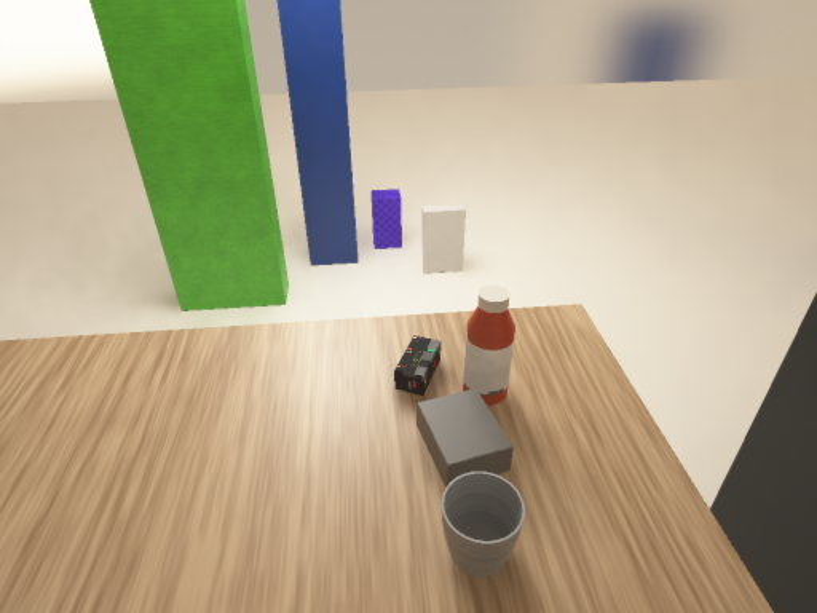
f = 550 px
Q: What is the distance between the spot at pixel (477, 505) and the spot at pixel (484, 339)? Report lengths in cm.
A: 15.5 cm
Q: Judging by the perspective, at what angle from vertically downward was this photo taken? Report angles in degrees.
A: 55°
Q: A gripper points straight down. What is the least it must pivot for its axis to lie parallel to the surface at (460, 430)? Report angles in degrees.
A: 90°
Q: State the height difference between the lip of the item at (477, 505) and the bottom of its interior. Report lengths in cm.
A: 5.4 cm
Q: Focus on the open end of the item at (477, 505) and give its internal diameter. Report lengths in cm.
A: 5.9 cm
